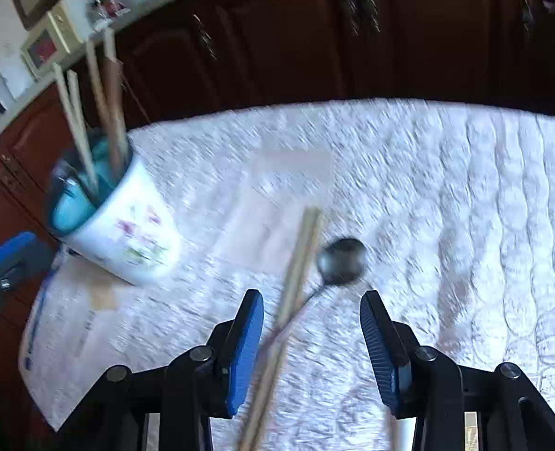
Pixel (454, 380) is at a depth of 0.058 m.
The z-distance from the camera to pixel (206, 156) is 0.348 m.
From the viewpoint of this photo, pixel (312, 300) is 0.224 m away.
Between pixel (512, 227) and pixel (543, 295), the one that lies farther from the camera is pixel (512, 227).
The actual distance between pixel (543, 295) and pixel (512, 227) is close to 0.068 m.
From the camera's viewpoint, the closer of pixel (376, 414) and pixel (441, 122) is pixel (376, 414).
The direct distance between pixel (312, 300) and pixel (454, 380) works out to 0.168 m.
